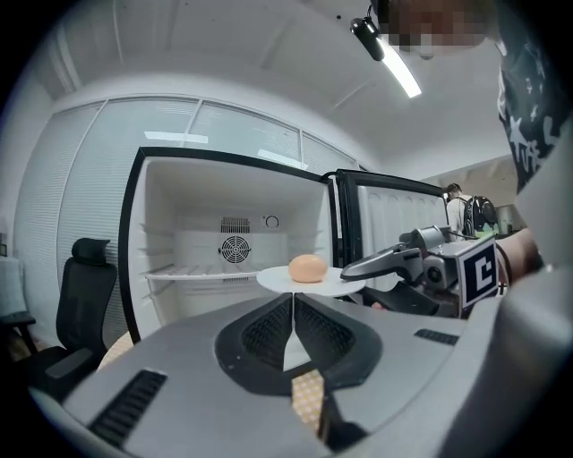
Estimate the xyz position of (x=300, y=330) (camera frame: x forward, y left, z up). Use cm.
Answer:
(9.4, -0.9, -8.3)

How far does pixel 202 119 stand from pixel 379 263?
1505mm

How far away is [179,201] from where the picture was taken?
0.951ft

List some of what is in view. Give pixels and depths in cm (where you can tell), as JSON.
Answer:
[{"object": "plate", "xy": [278, 279]}, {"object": "egg", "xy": [307, 267], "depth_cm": 18.4}]

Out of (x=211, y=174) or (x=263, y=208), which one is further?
(x=263, y=208)

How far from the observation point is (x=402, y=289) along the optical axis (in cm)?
14.2

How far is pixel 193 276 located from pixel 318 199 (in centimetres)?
31.4

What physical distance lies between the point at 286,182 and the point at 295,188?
0.106 feet

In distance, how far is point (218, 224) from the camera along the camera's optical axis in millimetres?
380

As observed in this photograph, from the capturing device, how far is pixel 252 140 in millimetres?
1089

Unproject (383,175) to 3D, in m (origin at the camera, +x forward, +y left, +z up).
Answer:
(0.281, -0.233, 0.129)

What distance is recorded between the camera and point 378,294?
0.141 m

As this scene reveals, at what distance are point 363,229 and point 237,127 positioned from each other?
4.472 feet

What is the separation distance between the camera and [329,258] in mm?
292

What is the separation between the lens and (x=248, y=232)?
1.382ft

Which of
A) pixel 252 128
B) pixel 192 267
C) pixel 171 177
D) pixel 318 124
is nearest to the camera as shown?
pixel 171 177

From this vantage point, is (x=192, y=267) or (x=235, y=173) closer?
(x=235, y=173)

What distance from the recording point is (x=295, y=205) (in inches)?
15.88
